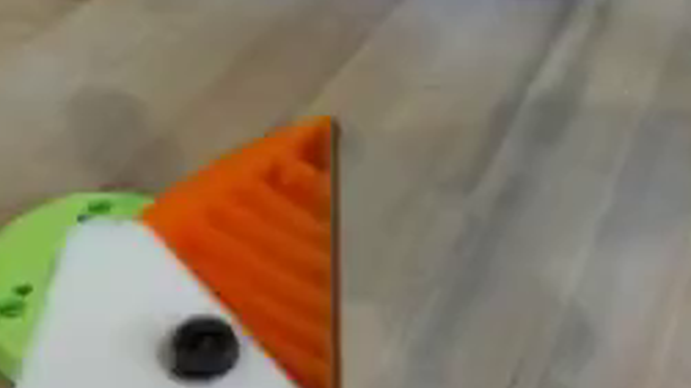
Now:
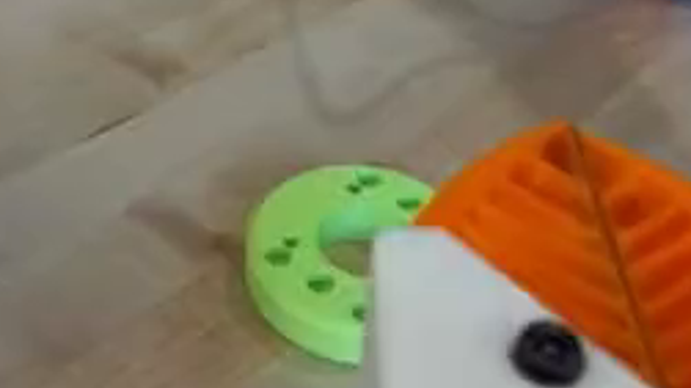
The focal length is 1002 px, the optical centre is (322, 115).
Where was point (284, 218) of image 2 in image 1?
[12, 265]
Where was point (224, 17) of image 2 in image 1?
out of view
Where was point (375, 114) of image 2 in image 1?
[101, 133]
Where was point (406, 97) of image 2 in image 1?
[131, 110]
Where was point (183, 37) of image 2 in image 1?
out of view
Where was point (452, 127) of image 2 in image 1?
[183, 134]
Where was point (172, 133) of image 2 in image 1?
out of view
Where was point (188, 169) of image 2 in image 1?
out of view
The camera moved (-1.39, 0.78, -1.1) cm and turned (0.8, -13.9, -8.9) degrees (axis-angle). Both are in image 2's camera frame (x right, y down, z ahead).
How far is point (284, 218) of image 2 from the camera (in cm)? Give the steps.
Match in image 1: (12, 265)
Lens distortion: small
With the camera's turn undone = (12, 265) rotated by (-0.8, 13.9, 8.9) degrees = (244, 243)
Shift in x = 244 − 284 = -40 px
Pixels from centre = 244 − 322 = -78 px
Depth = (focal length × move right − pixels from centre × move ahead) / shift = (1002 × (-1.39) − (-78) × (-1.1)) / (-40) = (-1392.78 − 85.8) / (-40) = -1478.58 / (-40) = 37.0 cm
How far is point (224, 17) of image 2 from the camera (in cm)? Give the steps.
Match in image 1: out of view, so can't triangulate
Depth ≈ 51.8 cm
